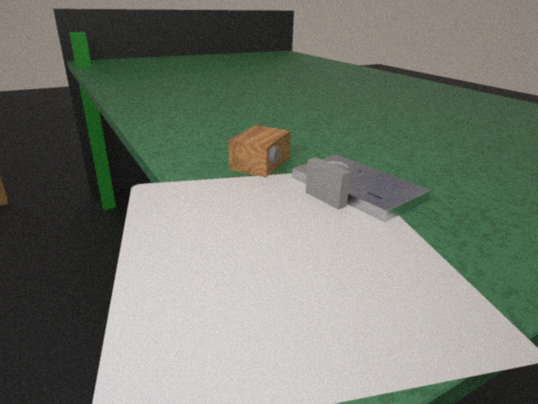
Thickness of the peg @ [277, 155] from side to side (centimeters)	2.7
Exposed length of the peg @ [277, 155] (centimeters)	0.9
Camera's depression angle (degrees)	27
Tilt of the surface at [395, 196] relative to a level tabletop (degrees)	0
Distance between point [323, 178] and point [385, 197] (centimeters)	9.1
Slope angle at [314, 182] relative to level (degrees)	90
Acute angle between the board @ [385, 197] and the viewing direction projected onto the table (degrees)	40
